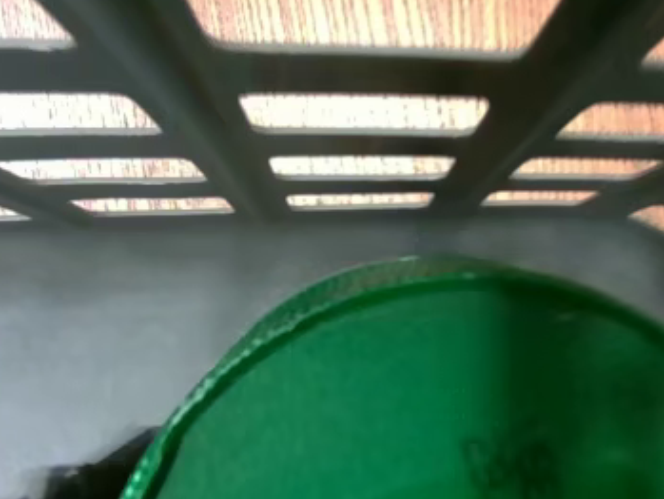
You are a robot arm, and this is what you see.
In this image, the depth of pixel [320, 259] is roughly 0.130 m.
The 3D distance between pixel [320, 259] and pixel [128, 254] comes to 0.039 m.
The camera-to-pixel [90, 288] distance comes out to 0.134 m.
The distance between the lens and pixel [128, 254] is 0.133 m.
